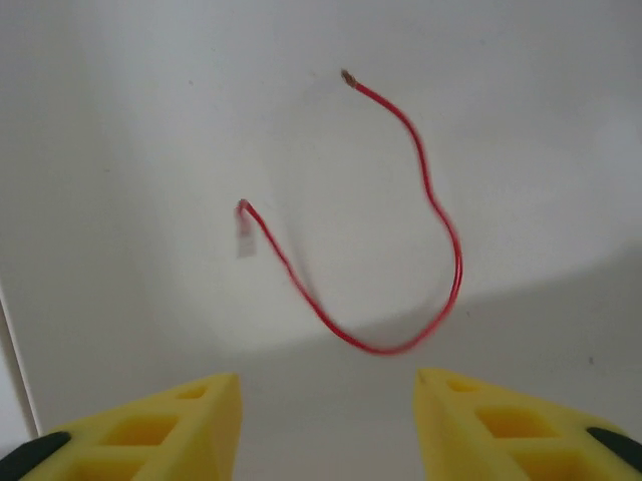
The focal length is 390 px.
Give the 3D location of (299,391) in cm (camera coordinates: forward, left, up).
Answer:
(19.5, 1.1, -7.5)

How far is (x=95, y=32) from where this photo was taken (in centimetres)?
20.9

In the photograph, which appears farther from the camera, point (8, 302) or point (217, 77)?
point (217, 77)

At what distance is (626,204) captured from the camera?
14.9 centimetres

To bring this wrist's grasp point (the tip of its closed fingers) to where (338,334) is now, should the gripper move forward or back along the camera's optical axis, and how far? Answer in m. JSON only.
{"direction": "forward", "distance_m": 0.093}

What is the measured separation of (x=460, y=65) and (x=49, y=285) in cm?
19.5

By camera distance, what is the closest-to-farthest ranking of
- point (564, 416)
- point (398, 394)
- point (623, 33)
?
point (564, 416) < point (623, 33) < point (398, 394)

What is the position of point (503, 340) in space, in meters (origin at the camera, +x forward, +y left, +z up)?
(0.165, -0.077, -0.042)

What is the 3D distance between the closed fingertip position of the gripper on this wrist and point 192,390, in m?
0.031

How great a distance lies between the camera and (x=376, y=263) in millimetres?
180

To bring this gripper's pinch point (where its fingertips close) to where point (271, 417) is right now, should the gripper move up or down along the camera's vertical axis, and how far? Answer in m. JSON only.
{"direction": "down", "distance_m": 0.055}

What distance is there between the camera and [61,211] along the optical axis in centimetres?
17.6

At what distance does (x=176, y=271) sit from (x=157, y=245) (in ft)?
0.057

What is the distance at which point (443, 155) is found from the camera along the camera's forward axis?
0.168 meters

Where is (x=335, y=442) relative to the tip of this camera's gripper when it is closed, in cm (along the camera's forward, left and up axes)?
(10.2, -0.6, -6.6)

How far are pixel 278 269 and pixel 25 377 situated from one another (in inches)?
4.28

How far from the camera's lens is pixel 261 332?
19.9 cm

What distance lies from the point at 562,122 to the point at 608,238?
4.9 cm

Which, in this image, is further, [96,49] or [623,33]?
[96,49]

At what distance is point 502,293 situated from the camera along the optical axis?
0.541 ft

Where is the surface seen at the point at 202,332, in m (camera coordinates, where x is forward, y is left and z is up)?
(0.208, 0.064, -0.049)

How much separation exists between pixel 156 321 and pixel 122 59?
0.466ft

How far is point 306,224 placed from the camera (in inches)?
7.40

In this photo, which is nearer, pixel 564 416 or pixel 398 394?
pixel 564 416

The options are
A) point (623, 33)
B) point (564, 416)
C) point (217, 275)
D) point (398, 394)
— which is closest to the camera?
point (564, 416)

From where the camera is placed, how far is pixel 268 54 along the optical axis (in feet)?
0.616

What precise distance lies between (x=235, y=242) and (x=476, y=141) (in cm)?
12.2
